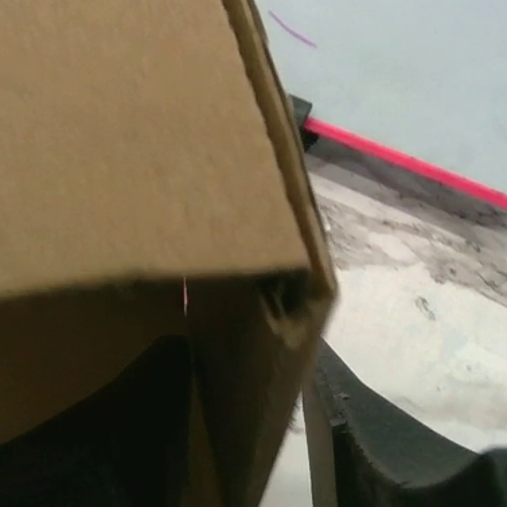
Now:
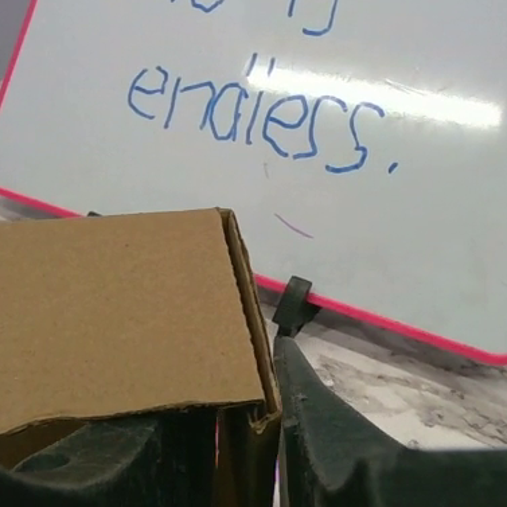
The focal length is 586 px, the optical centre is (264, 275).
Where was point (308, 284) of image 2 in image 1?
[307, 106]
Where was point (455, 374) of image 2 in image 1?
[471, 223]
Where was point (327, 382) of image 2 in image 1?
[326, 227]
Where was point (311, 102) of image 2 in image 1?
out of view
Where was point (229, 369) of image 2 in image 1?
moved
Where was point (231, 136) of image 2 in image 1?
out of view
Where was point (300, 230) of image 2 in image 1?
[301, 36]
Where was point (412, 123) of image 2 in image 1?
out of view
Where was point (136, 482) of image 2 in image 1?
on the gripper
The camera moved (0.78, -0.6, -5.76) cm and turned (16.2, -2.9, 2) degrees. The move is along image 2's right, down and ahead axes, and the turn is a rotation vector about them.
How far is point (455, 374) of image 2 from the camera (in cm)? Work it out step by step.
In image 1: (471, 223)
Lens distortion: small
Without the rotation = (471, 223) rotated by (-16.2, 2.9, -2) degrees = (509, 383)
Shift in x = 509 - 455 = 54 px
Pixels from centre = 509 - 264 = 245 px
Depth = (focal length · move right - pixels from centre · move ahead) / shift = (586 · 0.78 - 245 · (-5.76)) / 54 = (457.08 - (-1411.2)) / 54 = 1868.28 / 54 = 34.6 cm
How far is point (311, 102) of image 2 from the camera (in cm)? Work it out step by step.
In image 1: out of view, so can't triangulate
Depth ≈ 36.4 cm
